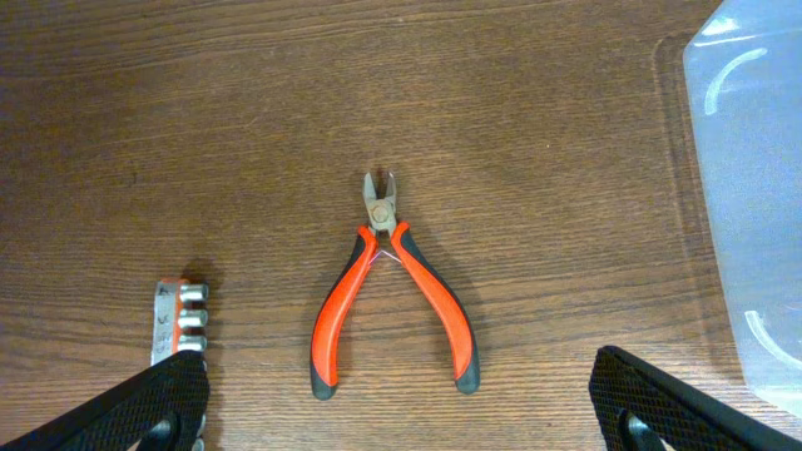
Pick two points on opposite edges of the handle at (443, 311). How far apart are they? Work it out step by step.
Physical size ≈ 8.1 cm
Edges: (402, 221), (478, 388)
Size in pixels = √((478 - 402)² + (388 - 221)²) = 183 px
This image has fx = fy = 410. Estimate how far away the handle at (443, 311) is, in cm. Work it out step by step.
Distance from the camera = focal length · physical size / size in pixels = 410 · 8.1 / 183 = 18.1 cm
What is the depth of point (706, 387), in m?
0.173
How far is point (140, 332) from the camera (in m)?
0.212
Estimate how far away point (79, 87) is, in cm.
23.9
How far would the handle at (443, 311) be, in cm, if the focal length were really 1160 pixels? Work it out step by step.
Distance from the camera = focal length · physical size / size in pixels = 1160 · 8.1 / 183 = 51.3 cm
